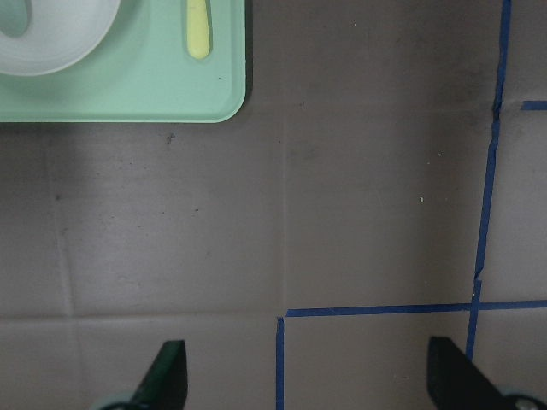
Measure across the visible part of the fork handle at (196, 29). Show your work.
Real span ~ 2.3 cm
Edge pixels: (186, 29), (209, 29)
Apparent span = 209 - 186 = 23 px
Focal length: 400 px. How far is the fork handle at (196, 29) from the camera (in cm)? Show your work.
Depth = focal length * real span / apparent span = 400 * 2.3 / 23 = 40.0 cm
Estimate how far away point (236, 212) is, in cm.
44.3
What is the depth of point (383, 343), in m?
0.491
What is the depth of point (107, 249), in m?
0.446
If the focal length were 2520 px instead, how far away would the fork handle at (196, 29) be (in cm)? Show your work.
Depth = focal length * real span / apparent span = 2520 * 2.3 / 23 = 252.0 cm
